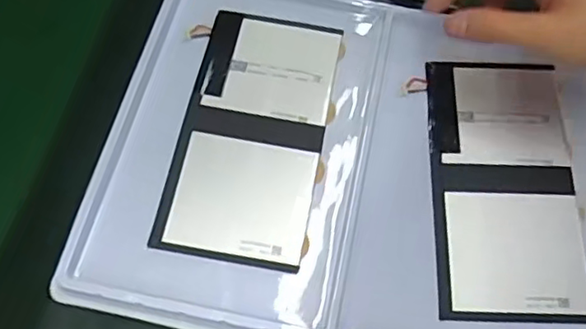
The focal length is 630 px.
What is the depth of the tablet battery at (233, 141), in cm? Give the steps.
Opposite edges: (271, 19), (223, 259)
Physical size ≈ 16.1 cm
Size in the image = √((271 − 223)² + (259 − 19)²) = 245 px
Depth = focal length × physical size / size in the image = 630 × 16.1 / 245 = 41.4 cm
